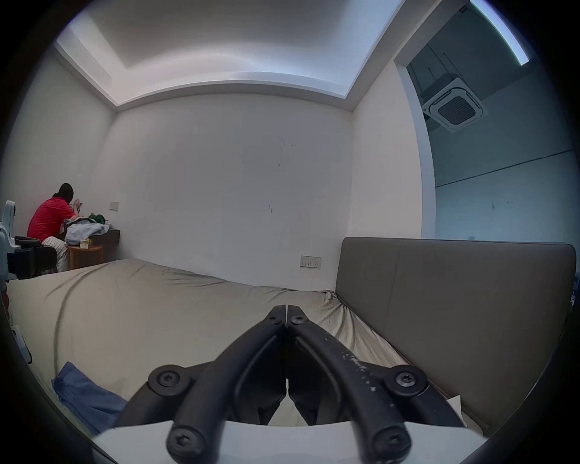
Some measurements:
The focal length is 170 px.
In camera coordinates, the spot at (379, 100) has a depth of 95 centimeters.
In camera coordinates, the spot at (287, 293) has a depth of 129 centimeters.
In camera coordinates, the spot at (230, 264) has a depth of 135 centimeters.
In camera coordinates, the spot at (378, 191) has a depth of 103 centimeters.
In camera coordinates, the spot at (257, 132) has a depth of 139 centimeters.
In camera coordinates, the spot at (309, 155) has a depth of 143 centimeters.
